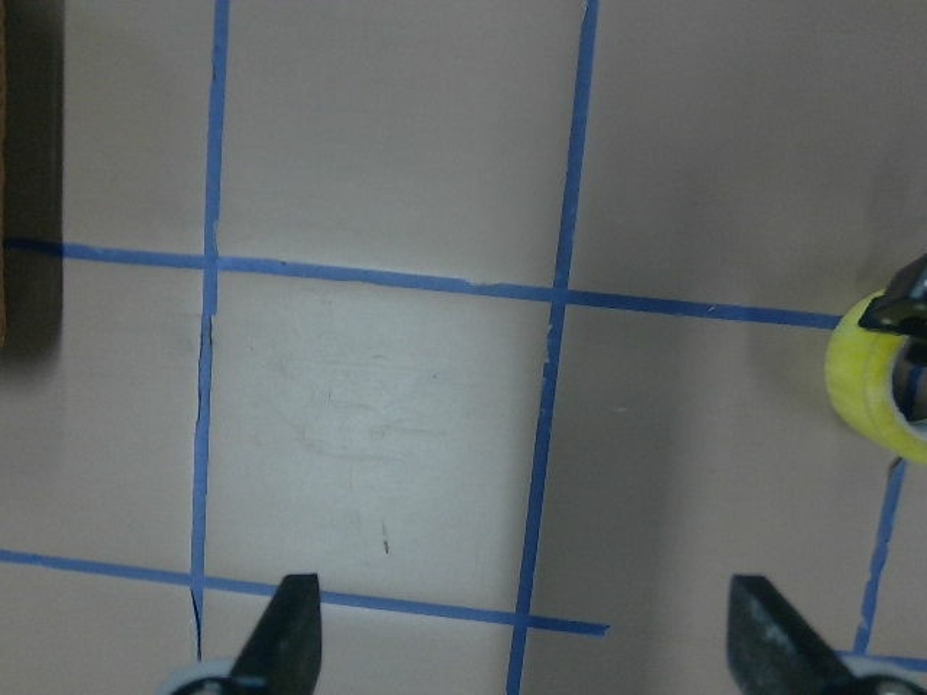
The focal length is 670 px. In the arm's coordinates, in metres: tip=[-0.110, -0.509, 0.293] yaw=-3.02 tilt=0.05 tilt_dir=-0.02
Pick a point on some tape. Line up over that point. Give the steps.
Tape: pixel (863, 355)
Where the gripper would land: (510, 385)
Error right in the image ~ 0.213 m
Error up in the image ~ 0.024 m
Image right, in the arm's axes = (cos(yaw), sin(yaw)) = (cos(-3.02), sin(-3.02)) = (-0.993, -0.121)
Image up, in the arm's axes = (-sin(yaw), cos(yaw)) = (0.121, -0.993)
Move = error right * image right + error up * image up = 0.213 * (-0.993, -0.121) + 0.024 * (0.121, -0.993) = (-0.209, -0.050) m
Target = tip + move = (-0.110, -0.509) + (-0.209, -0.050) = (-0.319, -0.559) m
Distance to move = sqrt((-0.209)**2 + (-0.050)**2) = 0.215 m
Lined up already (within 0.02 m)? 0.215 >= 0.02, so no
